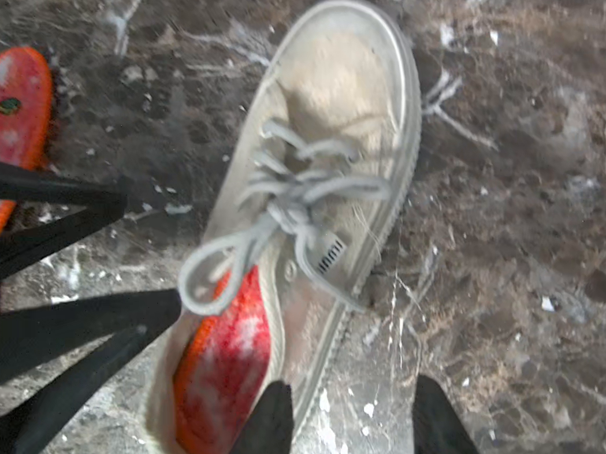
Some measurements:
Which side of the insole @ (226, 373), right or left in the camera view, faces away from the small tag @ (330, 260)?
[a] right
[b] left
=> [b] left
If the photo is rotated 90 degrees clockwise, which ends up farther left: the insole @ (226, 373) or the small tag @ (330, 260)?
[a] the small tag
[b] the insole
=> [b] the insole
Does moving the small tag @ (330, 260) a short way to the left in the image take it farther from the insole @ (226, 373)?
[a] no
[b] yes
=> [a] no
